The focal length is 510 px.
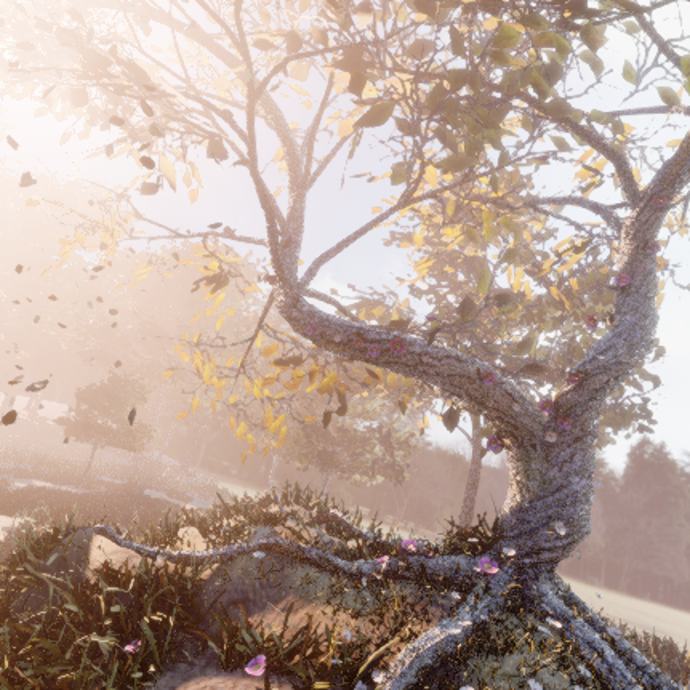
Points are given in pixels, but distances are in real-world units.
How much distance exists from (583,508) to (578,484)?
0.52 m

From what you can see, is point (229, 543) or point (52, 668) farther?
point (229, 543)

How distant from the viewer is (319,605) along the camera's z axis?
401 inches

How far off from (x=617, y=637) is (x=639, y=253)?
28.1ft

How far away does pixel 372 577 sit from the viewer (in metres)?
11.5

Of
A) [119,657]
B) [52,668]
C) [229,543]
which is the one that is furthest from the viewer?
[229,543]

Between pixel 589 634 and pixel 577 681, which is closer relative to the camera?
pixel 577 681

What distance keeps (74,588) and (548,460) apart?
10389mm

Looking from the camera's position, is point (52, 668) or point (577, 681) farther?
point (577, 681)

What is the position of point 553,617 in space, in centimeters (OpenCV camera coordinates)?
(408, 536, 1062)

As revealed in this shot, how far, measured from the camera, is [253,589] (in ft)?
35.0

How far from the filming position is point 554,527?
37.5 feet

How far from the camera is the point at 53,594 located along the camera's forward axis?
995 centimetres

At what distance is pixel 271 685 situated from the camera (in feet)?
26.2

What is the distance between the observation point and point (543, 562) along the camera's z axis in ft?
37.5

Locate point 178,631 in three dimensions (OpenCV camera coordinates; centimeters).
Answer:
(-319, 543, 977)

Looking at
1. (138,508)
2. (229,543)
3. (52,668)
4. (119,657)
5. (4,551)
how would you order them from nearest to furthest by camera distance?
(52,668) < (119,657) < (229,543) < (4,551) < (138,508)

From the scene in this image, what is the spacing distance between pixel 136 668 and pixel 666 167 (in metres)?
15.8

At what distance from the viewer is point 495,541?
11.9 metres

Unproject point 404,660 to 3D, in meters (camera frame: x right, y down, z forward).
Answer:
(0.92, 5.04, 8.49)

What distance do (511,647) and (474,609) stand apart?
4.11 feet

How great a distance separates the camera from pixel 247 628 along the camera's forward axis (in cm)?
923

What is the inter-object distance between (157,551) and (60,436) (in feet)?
254
